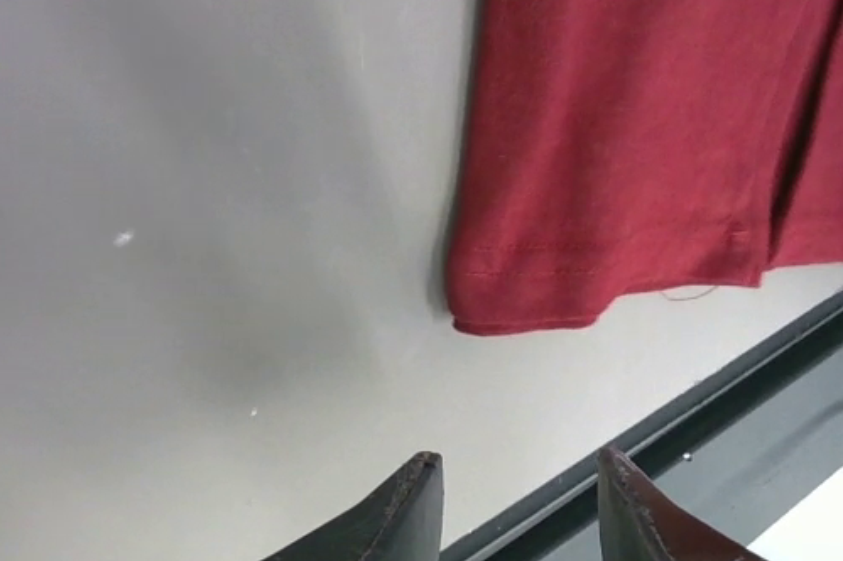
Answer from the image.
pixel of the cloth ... column 674, row 127
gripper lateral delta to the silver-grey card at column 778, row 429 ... Silver-grey card not visible.
